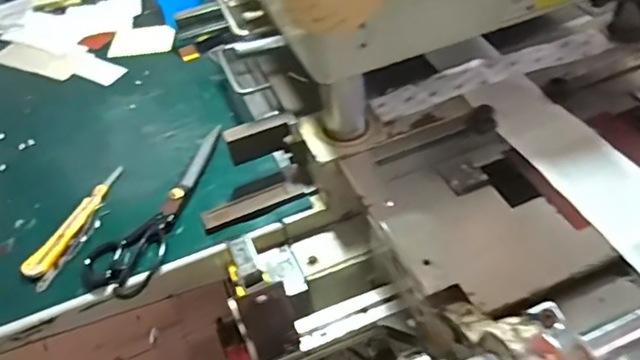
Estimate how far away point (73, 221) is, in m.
0.615
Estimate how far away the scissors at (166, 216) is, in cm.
62.8
